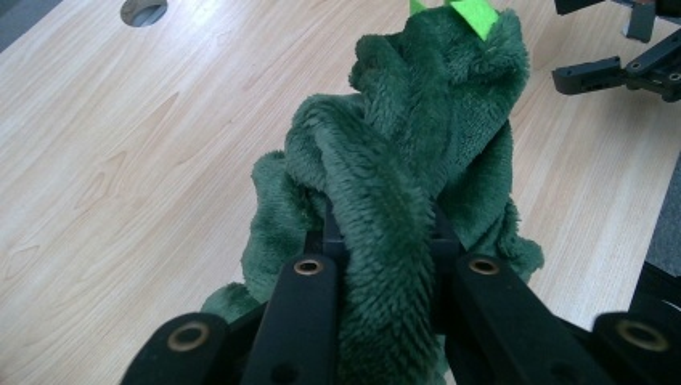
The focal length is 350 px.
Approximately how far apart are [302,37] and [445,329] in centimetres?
32.4

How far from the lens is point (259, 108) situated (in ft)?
1.03

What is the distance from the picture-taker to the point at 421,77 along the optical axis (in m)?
0.10

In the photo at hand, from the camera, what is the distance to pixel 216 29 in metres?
0.35

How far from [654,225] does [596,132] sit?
8.6 centimetres

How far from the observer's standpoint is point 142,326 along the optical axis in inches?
10.01

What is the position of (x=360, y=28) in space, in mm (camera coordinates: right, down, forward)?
(19, -163, 343)

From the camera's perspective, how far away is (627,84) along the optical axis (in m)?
0.24

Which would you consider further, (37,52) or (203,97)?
(37,52)

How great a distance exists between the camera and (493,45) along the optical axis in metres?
0.11

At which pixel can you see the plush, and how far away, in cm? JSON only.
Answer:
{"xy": [402, 199], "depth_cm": 8.5}

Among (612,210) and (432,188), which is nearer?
(432,188)

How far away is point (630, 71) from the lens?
0.23m

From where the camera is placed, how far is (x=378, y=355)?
0.07 meters

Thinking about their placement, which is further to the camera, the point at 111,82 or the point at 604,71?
the point at 111,82

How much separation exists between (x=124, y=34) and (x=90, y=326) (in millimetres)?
277

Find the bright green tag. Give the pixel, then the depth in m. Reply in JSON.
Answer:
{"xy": [473, 15], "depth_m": 0.113}

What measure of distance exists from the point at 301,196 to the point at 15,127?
0.35 m

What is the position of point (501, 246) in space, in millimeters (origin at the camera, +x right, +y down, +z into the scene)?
(59, 20, 128)
